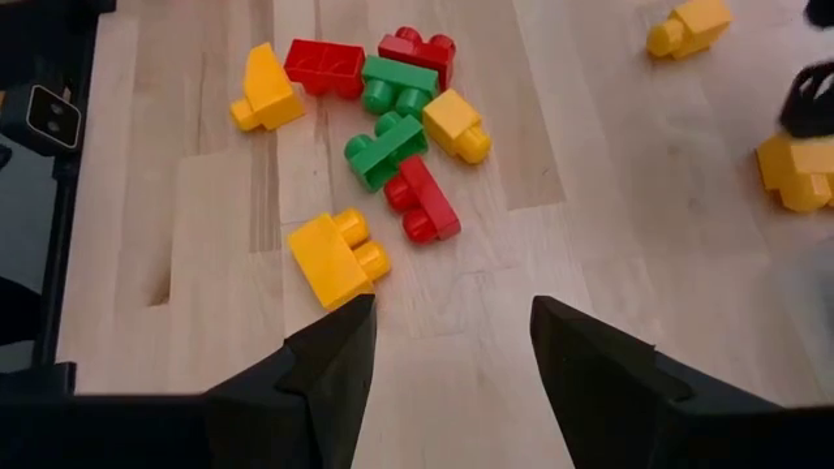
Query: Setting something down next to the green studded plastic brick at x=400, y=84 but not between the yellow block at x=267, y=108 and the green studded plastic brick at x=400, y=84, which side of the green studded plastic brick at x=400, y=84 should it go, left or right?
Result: Right.
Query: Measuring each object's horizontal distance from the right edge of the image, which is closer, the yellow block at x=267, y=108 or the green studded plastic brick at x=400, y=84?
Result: The green studded plastic brick.
